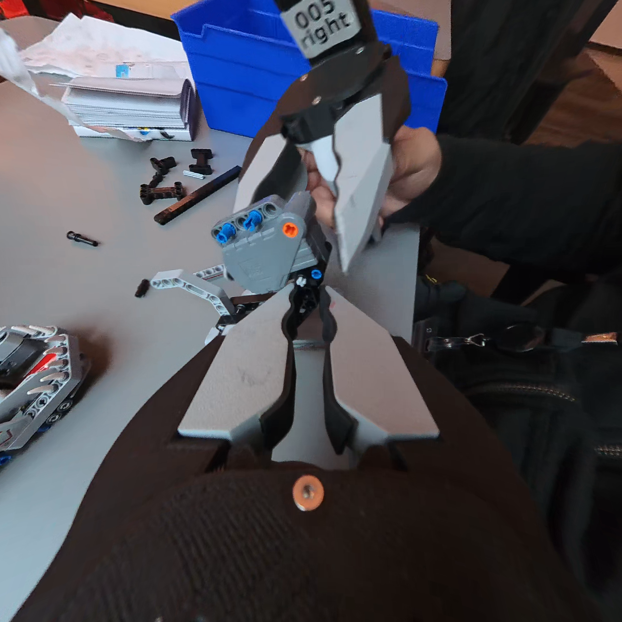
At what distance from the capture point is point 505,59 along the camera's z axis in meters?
0.730

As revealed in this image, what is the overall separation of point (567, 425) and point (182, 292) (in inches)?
10.60

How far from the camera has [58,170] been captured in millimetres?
276

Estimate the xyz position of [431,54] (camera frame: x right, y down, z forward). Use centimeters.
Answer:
(17.5, -37.0, 37.7)

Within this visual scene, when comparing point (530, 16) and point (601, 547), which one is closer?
point (601, 547)

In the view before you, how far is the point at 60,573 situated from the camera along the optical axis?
4.3 cm

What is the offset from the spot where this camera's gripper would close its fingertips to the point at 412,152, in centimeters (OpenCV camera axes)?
(7.3, -9.8, 3.3)

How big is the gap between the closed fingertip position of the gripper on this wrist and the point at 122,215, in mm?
222

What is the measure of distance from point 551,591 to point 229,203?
0.312 m

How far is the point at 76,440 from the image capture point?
0.513 ft

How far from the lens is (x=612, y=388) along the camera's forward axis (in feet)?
0.536

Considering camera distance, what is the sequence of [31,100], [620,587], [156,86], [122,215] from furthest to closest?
[31,100] → [156,86] → [122,215] → [620,587]

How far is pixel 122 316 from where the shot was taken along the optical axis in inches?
7.89

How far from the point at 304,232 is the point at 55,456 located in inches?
7.53

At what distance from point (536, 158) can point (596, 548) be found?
29.2 cm

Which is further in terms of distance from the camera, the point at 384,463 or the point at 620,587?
the point at 620,587

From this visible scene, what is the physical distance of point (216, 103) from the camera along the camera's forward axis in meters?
0.319

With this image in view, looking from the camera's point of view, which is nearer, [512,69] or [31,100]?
[31,100]

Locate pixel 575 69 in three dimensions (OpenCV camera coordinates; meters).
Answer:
(0.701, -0.640, 0.693)

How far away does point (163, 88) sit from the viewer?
0.308 meters

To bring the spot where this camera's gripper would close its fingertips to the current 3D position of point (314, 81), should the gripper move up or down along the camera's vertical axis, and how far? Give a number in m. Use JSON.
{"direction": "up", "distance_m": 0.134}

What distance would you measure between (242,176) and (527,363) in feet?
0.749

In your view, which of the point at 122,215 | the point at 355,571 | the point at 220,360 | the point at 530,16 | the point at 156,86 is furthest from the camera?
the point at 530,16

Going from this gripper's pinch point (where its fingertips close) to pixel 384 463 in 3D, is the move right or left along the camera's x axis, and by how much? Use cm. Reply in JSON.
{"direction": "right", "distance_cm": 1.6}

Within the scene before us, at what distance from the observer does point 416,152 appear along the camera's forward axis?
18.7 centimetres

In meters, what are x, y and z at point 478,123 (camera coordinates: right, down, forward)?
(0.534, -0.597, 0.832)

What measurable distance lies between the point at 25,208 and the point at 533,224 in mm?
487
